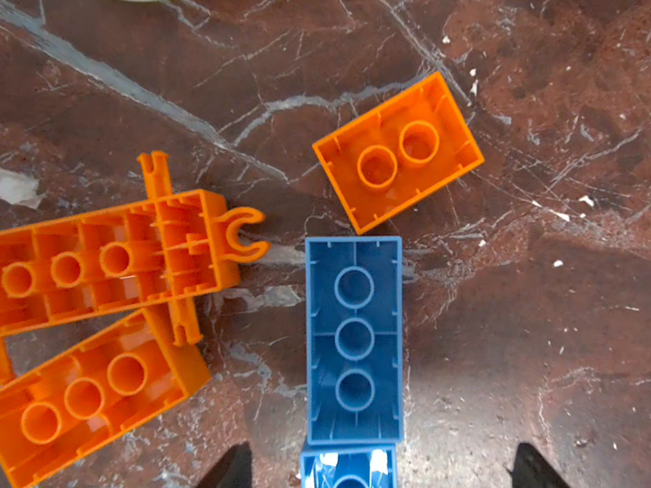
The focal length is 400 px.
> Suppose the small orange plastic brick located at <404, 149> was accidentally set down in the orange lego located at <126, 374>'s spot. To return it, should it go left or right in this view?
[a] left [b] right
b
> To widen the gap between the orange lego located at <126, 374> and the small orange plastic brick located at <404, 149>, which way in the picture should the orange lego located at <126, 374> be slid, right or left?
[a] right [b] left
b
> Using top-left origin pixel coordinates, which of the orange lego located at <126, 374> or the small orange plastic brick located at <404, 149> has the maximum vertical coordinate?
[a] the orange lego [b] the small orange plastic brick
a
